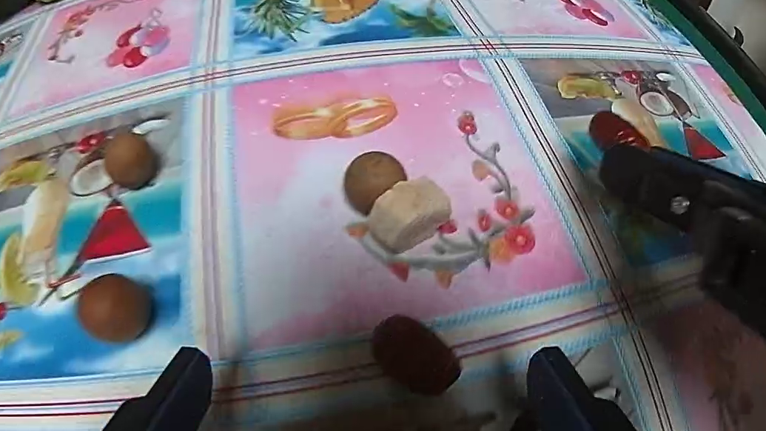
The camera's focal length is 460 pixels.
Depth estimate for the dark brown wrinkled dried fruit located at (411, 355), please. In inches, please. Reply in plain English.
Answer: The dark brown wrinkled dried fruit located at (411, 355) appears at a camera distance of 5.0 in.
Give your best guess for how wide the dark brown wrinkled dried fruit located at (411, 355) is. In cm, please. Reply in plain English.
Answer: In reality, the dark brown wrinkled dried fruit located at (411, 355) is 1.8 cm wide.
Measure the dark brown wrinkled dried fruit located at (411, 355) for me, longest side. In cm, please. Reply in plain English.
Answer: The longest measurement of the dark brown wrinkled dried fruit located at (411, 355) is around 2.8 cm.
